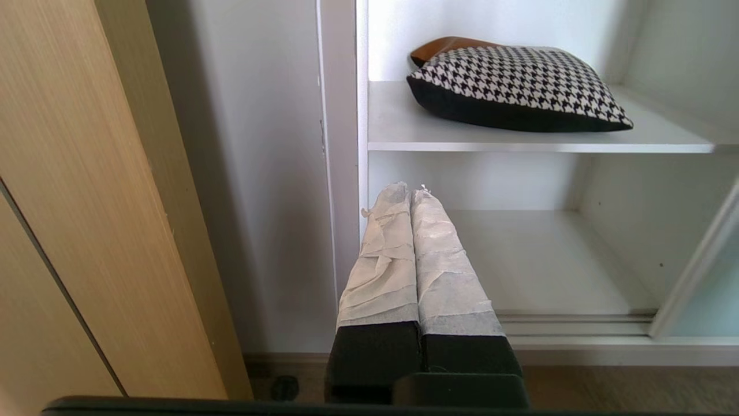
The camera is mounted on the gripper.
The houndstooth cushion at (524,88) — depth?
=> It's about 0.705m away.
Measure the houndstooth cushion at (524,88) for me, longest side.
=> My estimate is 0.380m.
